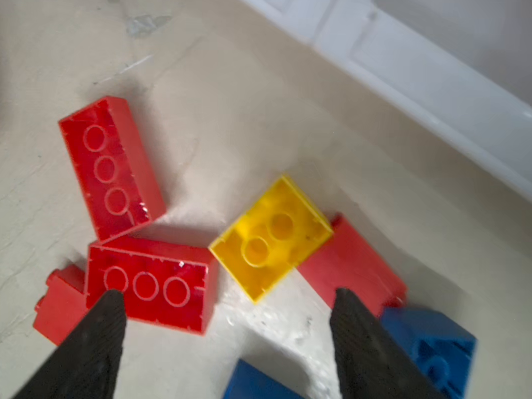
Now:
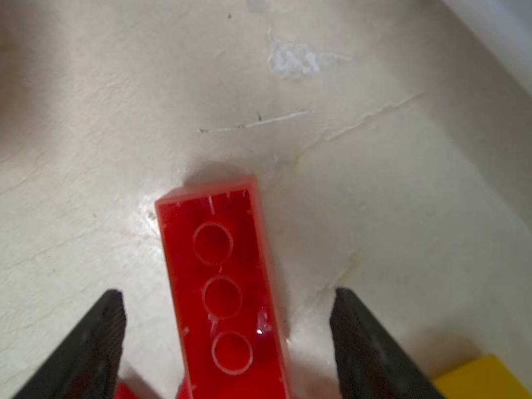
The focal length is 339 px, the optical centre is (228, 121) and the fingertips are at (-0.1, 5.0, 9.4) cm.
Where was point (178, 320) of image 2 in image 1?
[82, 190]
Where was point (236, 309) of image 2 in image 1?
[115, 175]
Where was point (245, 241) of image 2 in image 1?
[113, 132]
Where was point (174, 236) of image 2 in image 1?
[72, 138]
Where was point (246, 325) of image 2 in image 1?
[123, 184]
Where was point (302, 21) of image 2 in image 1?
[140, 0]
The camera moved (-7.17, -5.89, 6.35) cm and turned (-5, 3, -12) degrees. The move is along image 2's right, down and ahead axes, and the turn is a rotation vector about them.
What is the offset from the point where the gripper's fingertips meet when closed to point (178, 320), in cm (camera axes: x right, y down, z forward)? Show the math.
In image 1: (82, 190)
Lens distortion: small
Without the rotation = (82, 190) rotated by (5, -3, 12) degrees = (54, 127)
Shift in y = 127 − 320 = -193 px
Pixels from centre = 127 − 121 = 6 px
Depth = (focal length × move down − pixels from centre × move ahead) / shift = (339 × (-5.89) − 6 × 6.35) / (-193) = (-1996.71 − 38.1) / (-193) = -2034.81 / (-193) = 10.5 cm
Right of the camera ≈ -1.6 cm
Down from the camera ≈ 5.8 cm
Offset = (right, down, depth) − fingertips = (-1.6, 5.8, 10.5) − (-0.1, 5.0, 9.4) = (-1.5, 0.8, 1.1) cm
Between the fingers? maybe
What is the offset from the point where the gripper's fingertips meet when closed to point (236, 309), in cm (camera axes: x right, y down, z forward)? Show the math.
In image 1: (115, 175)
Lens distortion: small
Without the rotation = (115, 175) rotated by (5, -3, 12) degrees = (90, 119)
Shift in y = 119 − 309 = -190 px
Pixels from centre = 119 − 121 = -2 px
Depth = (focal length × move down − pixels from centre × move ahead) / shift = (339 × (-5.89) − (-2) × 6.35) / (-190) = (-1996.71 − (-12.7)) / (-190) = -1984.01 / (-190) = 10.4 cm
Right of the camera ≈ 0.2 cm
Down from the camera ≈ 5.4 cm
Offset = (right, down, depth) − fingertips = (0.2, 5.4, 10.4) − (-0.1, 5.0, 9.4) = (0.3, 0.4, 1.0) cm
Between the fingers? maybe
